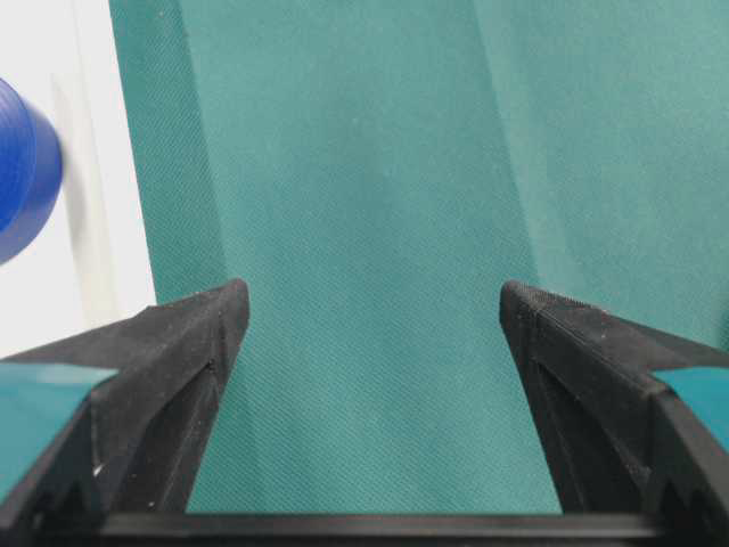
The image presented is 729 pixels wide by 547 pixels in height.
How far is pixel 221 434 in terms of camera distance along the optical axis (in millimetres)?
245

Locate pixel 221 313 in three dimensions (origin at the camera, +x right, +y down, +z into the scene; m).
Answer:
(-0.026, 0.009, 0.146)

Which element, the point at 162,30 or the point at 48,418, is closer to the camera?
the point at 48,418

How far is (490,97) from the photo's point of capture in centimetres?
25.7

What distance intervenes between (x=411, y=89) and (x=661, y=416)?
0.625 ft

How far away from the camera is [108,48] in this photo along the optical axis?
228 mm

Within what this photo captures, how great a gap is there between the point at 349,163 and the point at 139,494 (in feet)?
0.52

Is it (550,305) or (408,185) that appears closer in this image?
(550,305)

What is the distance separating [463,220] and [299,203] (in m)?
0.06

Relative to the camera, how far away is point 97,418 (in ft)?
0.31

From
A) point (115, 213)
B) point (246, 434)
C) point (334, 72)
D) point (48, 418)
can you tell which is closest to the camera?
point (48, 418)

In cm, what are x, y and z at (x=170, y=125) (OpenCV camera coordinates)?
(-6.7, -5.2, 26.6)

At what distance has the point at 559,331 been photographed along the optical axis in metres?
0.12

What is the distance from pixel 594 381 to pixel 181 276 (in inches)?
6.90

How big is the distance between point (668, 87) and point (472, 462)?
14.5 centimetres

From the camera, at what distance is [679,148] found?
0.25 meters

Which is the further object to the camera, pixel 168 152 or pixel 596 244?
pixel 168 152

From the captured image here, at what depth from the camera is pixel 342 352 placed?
246mm

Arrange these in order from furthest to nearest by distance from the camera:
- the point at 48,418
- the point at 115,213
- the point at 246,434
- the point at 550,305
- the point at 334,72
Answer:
the point at 334,72
the point at 246,434
the point at 115,213
the point at 550,305
the point at 48,418

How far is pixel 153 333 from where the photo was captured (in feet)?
0.40

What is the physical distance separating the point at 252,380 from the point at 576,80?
0.15 metres

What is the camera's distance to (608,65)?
255mm

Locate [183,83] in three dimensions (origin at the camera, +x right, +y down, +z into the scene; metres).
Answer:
(-0.063, -0.069, 0.269)
